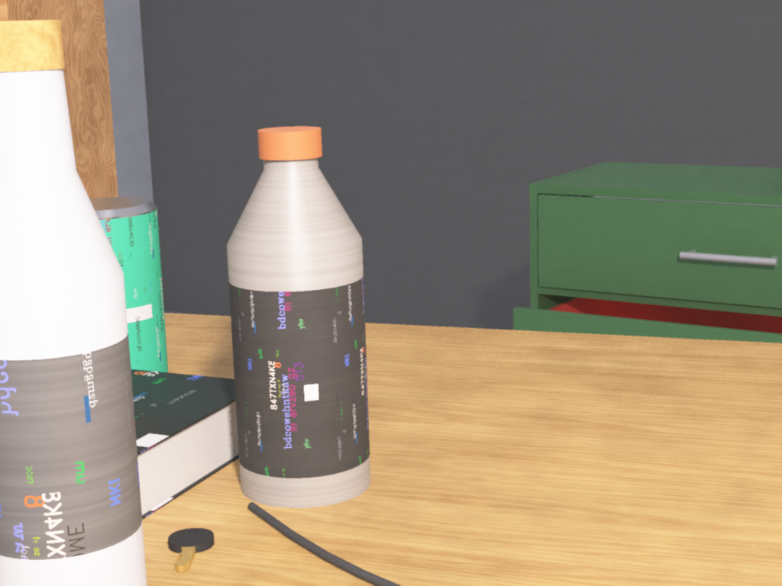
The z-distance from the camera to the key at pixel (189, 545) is 570 mm.
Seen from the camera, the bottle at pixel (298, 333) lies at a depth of 601 mm.
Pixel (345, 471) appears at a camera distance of 623 mm.
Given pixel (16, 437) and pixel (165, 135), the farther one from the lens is pixel (165, 135).
